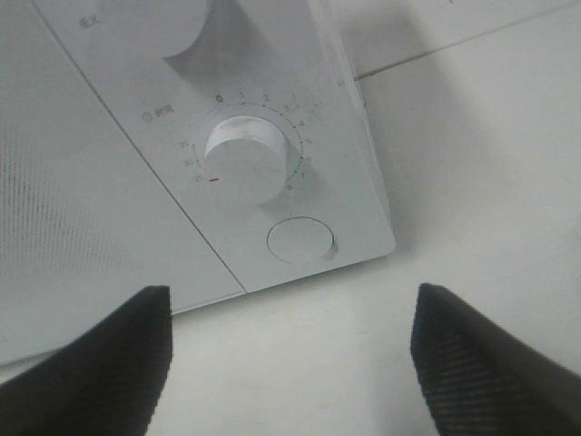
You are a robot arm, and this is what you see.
Scrolling through this picture from its upper end, which of the round button at [301, 240] or the white round dial at [245, 161] do you come across first? -> The white round dial.
If you cropped rows off the top of the photo one at a time, which of the round button at [301, 240] or the white round dial at [245, 161] would disappear first? -> The white round dial.
